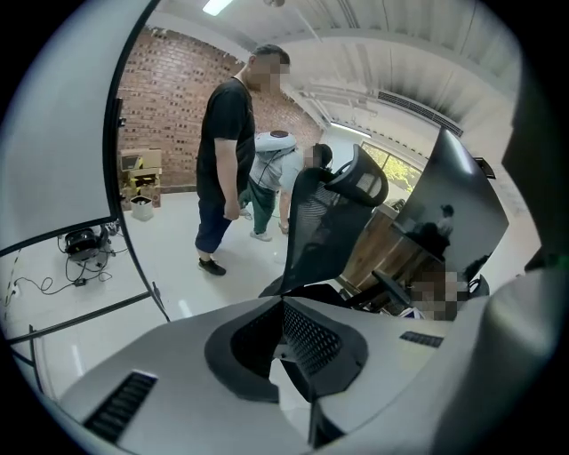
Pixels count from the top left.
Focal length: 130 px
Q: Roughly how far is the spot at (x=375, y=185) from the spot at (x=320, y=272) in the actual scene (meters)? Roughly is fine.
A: Close to 0.45 meters.
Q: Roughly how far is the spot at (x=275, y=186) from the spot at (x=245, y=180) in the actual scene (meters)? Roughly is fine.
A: Close to 0.58 meters.
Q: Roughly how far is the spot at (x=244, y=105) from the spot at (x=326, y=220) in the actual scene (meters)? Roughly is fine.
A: Close to 0.60 meters.
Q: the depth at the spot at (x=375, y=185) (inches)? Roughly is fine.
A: That's 20 inches.
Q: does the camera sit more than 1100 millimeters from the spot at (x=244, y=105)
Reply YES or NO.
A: NO
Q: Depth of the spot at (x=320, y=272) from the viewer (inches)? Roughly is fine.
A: 23 inches or so.
